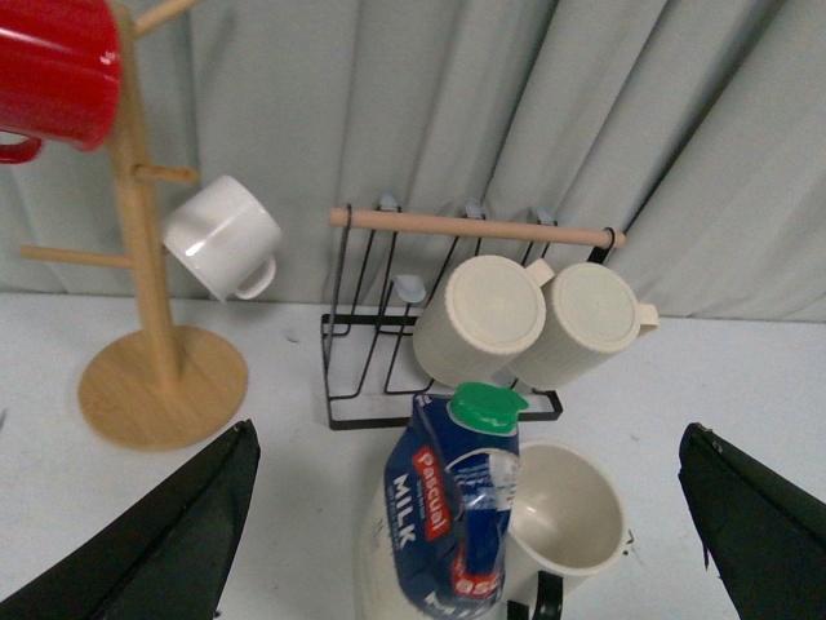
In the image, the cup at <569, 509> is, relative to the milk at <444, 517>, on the right.
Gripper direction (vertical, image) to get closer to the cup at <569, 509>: down.
